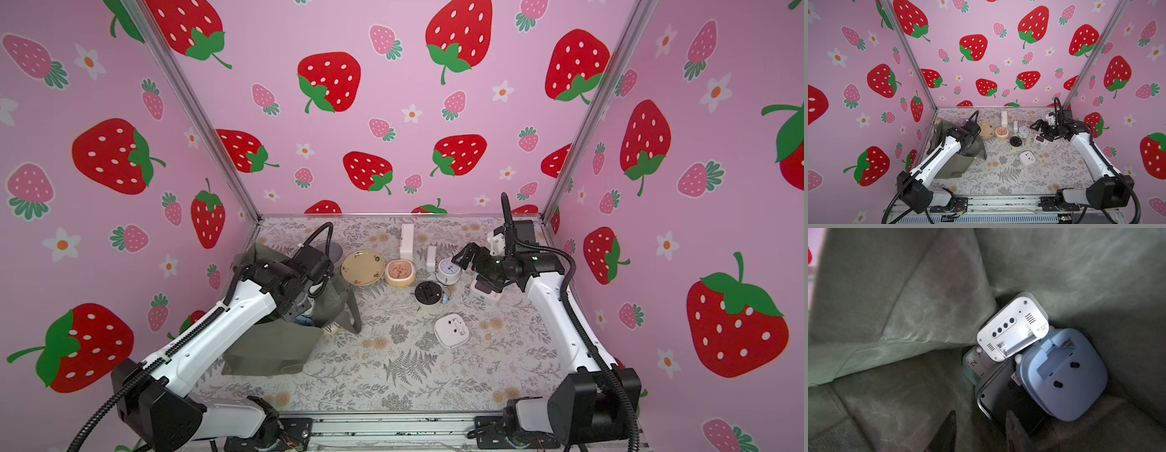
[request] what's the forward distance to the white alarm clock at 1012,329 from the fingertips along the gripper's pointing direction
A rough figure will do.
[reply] 10 centimeters along the approach axis.
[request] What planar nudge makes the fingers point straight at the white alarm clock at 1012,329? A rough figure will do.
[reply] Slide 4 centimeters to the right and 3 centimeters up.
